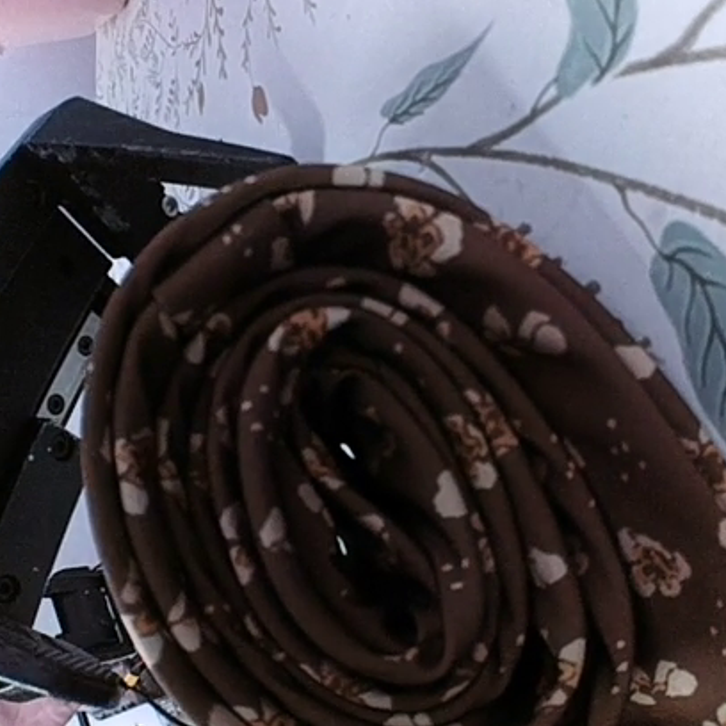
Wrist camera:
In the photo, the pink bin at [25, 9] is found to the left of the gripper.
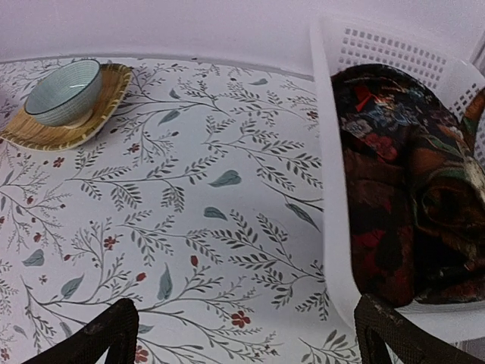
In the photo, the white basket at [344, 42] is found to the right of the gripper.
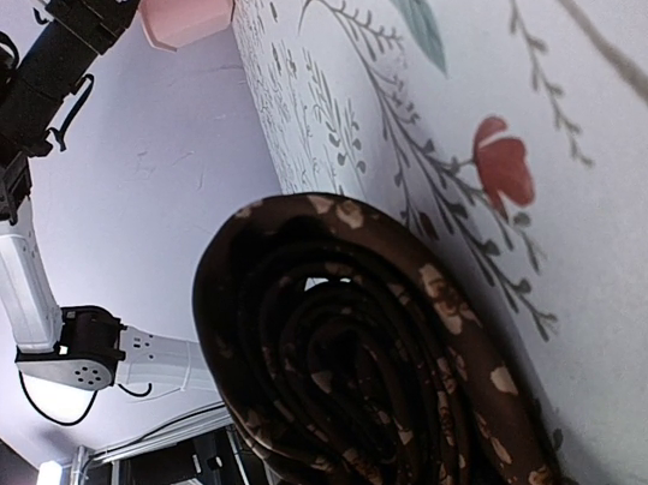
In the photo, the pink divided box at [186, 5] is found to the left of the gripper.
